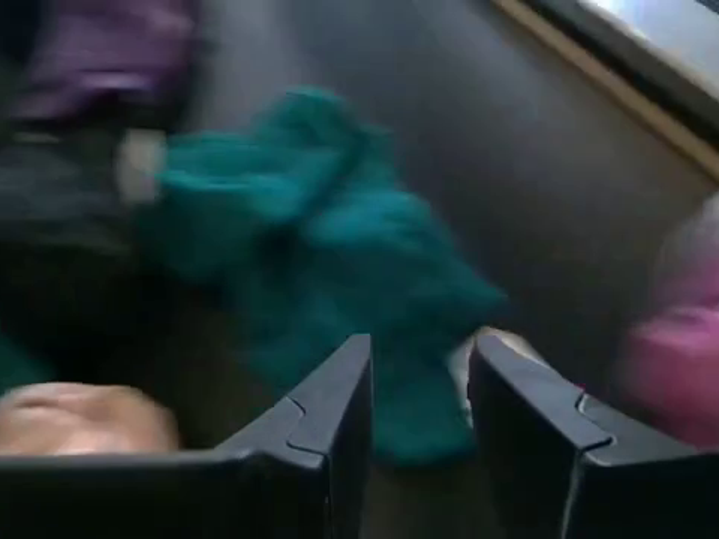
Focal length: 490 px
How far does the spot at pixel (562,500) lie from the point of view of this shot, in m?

0.063

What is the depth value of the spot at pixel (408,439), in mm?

229

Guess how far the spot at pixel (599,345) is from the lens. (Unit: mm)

255

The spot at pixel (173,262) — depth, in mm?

288

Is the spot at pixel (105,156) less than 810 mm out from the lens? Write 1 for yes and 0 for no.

1

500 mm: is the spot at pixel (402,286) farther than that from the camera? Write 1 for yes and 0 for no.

0

